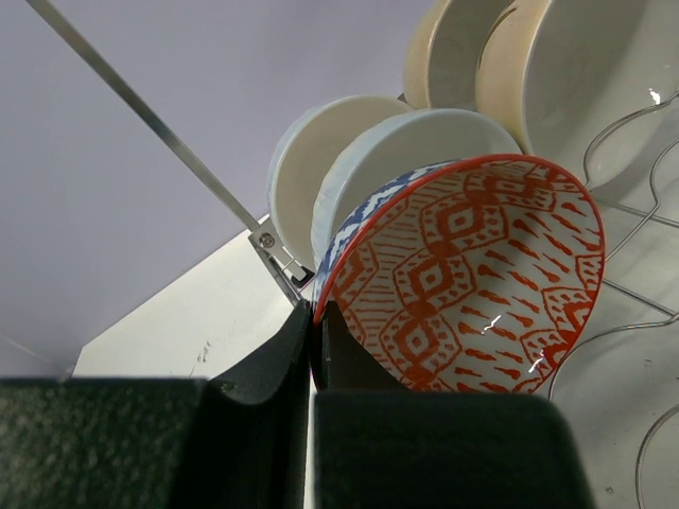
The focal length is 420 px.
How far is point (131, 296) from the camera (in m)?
0.56
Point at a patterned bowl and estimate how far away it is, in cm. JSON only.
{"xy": [463, 275], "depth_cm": 18.3}
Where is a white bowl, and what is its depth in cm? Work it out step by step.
Position in the image: (324, 132)
Endpoints: (278, 232), (363, 96)
Size in pixels = √((363 − 278)² + (232 − 96)²) = 160 px
Actual size ≈ 10.3 cm
Depth = focal length × actual size / size in pixels = 420 × 10.3 / 160 = 27.0 cm
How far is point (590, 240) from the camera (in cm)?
15.7
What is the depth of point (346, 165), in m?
0.19
